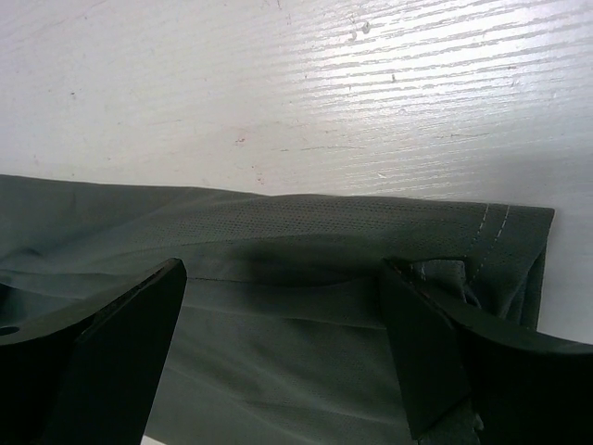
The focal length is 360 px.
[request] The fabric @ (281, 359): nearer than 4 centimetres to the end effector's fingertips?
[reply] no
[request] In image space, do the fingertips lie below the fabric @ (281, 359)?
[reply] no
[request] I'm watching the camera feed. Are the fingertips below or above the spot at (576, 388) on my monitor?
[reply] above
